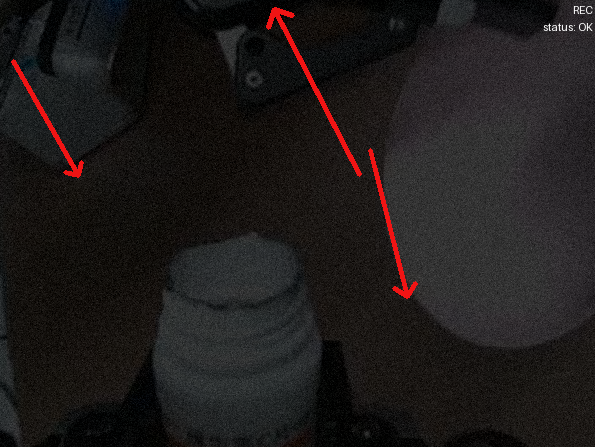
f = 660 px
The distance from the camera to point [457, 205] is 9.7 inches.
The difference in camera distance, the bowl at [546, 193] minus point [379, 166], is -12.0 inches.
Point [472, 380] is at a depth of 16.0 inches.
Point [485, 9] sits 7.7 inches from the camera.
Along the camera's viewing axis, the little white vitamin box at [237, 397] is 4.8 inches out.
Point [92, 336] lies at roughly 26.0 inches from the camera.
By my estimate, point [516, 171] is 9.6 inches from the camera.
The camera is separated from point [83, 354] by 25.8 inches.
